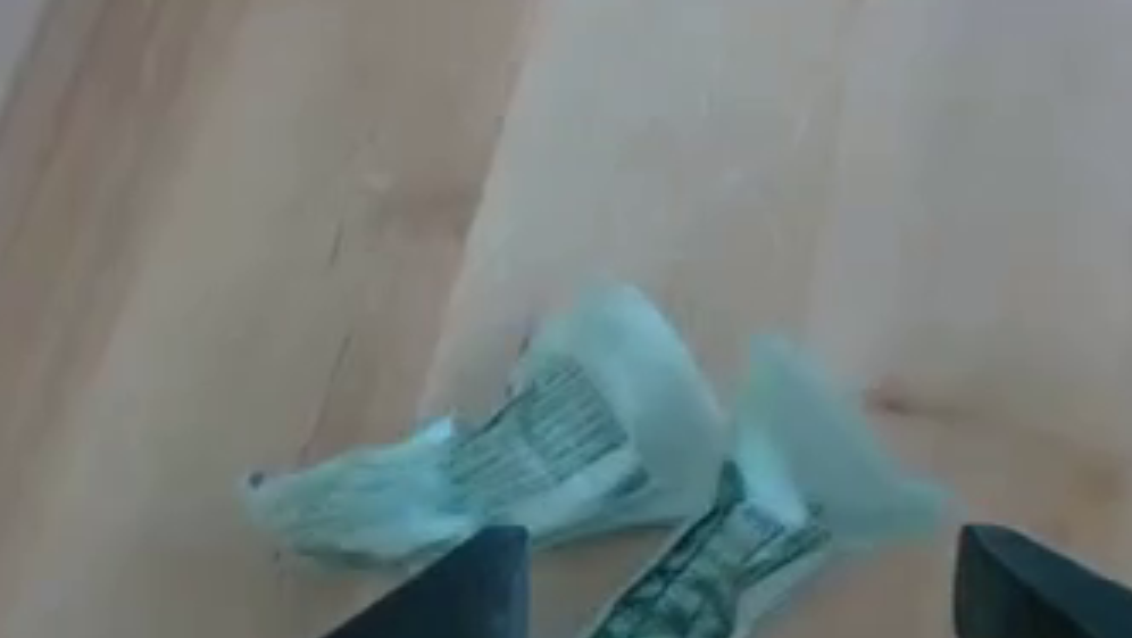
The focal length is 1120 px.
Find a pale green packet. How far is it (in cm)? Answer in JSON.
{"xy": [588, 458], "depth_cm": 13.0}
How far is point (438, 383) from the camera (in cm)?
14.2
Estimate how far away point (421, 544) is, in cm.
12.8
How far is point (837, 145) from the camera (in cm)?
15.0
